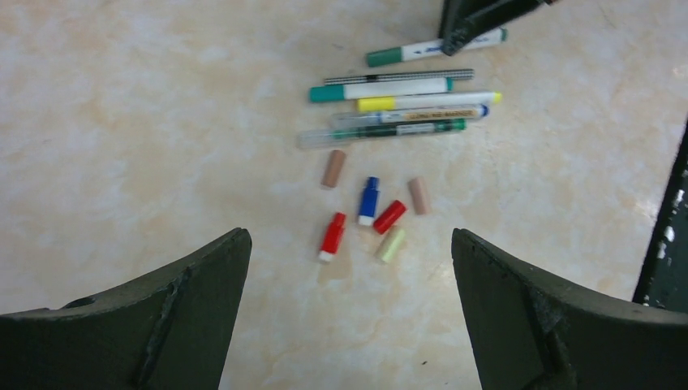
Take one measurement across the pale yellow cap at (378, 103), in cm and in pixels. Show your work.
Actual size ≈ 3.2 cm
Opposite edges: (357, 105), (394, 102)
Size in the image = √((394 - 357)² + (105 - 102)²) = 37 px
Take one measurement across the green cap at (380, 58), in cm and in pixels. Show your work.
Actual size ≈ 3.1 cm
Opposite edges: (367, 61), (402, 54)
Size in the image = √((402 - 367)² + (61 - 54)²) = 36 px
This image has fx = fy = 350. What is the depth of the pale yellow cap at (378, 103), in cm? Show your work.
Distance = focal length · actual size / size in the image = 350 · 3.2 / 37 = 30.3 cm
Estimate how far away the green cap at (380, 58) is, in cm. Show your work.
Distance = focal length · actual size / size in the image = 350 · 3.1 / 36 = 30.1 cm
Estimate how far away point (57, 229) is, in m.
0.291
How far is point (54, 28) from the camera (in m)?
0.312
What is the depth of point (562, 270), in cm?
29.2
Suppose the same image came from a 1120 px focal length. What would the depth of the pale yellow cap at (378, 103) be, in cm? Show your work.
Distance = focal length · actual size / size in the image = 1120 · 3.2 / 37 = 96.9 cm
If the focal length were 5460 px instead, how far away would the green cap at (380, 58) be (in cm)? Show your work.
Distance = focal length · actual size / size in the image = 5460 · 3.1 / 36 = 470.2 cm
